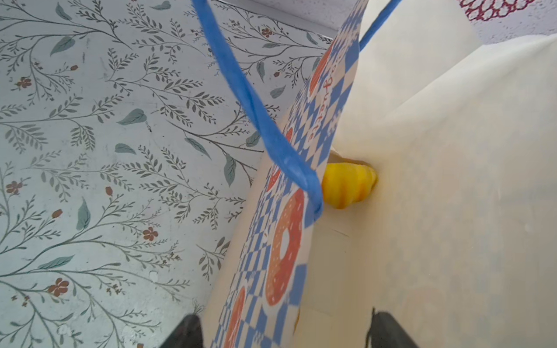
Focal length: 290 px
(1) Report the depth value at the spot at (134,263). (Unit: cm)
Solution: about 32.3 centimetres
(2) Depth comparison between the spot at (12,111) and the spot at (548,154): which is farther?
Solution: the spot at (12,111)
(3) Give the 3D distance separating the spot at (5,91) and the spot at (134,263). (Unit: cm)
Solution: about 22.8 centimetres
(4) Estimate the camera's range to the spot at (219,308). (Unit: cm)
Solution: about 31.6 centimetres
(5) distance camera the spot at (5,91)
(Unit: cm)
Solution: about 33.4 centimetres
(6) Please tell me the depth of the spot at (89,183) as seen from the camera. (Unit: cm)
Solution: about 33.2 centimetres
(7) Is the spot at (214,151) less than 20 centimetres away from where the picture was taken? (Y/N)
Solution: N
